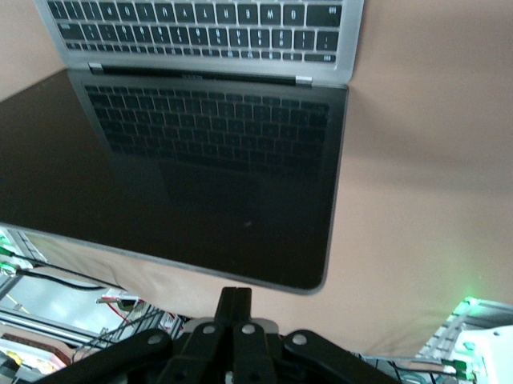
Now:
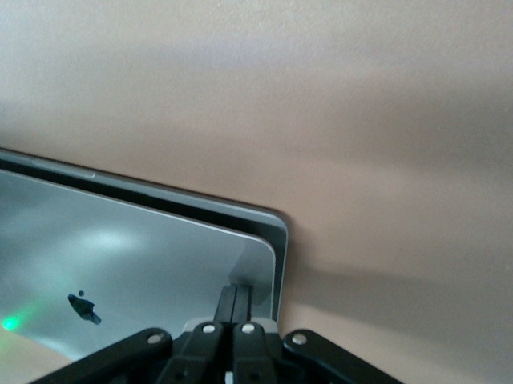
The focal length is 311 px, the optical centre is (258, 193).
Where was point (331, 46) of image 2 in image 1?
out of view
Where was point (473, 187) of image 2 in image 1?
out of view
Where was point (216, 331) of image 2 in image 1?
on the gripper
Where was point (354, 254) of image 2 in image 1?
out of view
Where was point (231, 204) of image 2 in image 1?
out of view
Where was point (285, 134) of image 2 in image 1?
out of view
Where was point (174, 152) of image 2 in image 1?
out of view
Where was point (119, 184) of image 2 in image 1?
out of view
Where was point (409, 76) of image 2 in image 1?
out of view
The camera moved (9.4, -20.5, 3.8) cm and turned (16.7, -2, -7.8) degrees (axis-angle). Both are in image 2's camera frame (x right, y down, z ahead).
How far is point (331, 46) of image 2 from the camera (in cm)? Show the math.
In image 1: out of view, so can't triangulate
Estimated depth ≈ 12.5 cm
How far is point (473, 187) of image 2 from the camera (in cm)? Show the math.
In image 1: out of view, so can't triangulate
Estimated depth ≈ 12.7 cm
